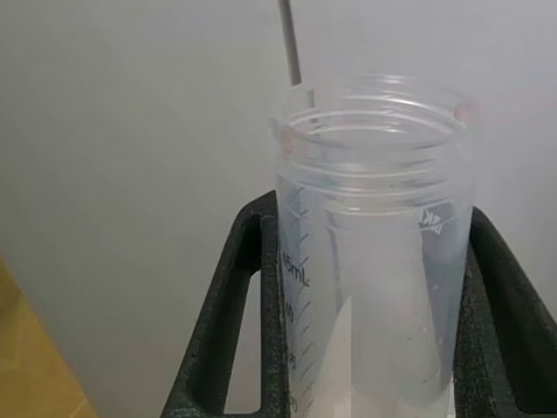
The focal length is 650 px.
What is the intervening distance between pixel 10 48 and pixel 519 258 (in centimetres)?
37.7

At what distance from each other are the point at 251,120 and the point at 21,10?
182 millimetres

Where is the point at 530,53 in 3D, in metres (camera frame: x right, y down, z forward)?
(0.105, -0.065, 0.268)

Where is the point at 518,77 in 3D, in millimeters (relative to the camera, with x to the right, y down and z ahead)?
(104, -57, 277)

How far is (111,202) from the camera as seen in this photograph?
1.775ft

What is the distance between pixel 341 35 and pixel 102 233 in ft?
1.135

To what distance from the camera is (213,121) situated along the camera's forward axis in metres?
0.406

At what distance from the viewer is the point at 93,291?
68.2 centimetres

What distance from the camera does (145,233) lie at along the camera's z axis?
21.33 inches

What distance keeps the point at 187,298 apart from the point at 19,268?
285mm

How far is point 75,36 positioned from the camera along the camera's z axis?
42.8cm

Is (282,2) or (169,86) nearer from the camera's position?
(282,2)

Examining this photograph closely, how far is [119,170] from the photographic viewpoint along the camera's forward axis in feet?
1.649

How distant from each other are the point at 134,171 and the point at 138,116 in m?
0.057

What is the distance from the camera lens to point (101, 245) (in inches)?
23.73

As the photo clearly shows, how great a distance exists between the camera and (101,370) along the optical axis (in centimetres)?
82.4

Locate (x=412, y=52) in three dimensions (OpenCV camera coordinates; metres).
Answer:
(0.062, -0.071, 0.298)

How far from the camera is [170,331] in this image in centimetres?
63.8
